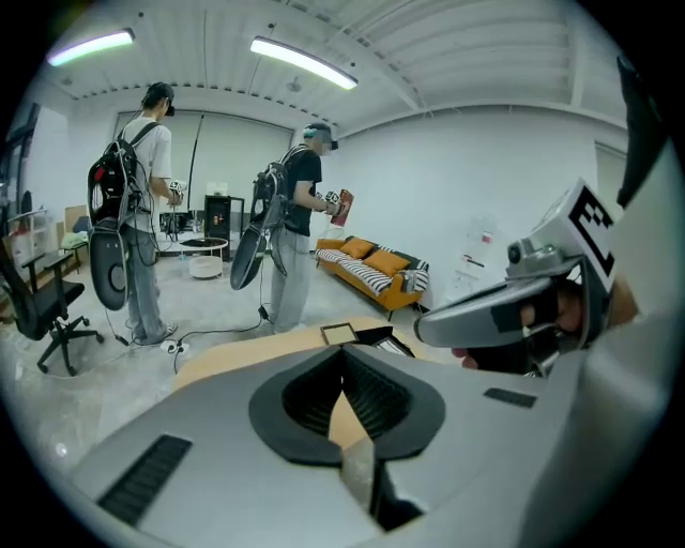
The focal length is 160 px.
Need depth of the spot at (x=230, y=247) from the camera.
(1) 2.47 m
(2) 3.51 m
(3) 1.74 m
(1)
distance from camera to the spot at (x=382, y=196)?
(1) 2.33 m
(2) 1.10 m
(1)
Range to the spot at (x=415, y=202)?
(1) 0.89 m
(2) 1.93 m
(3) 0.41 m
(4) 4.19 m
(2)
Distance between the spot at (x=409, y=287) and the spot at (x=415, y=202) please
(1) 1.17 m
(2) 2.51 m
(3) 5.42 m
(1)
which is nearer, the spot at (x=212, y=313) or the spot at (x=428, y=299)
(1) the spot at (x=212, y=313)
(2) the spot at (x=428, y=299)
(1)
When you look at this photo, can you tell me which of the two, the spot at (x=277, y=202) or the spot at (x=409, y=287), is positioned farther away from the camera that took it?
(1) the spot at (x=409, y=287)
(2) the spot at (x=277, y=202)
(1)
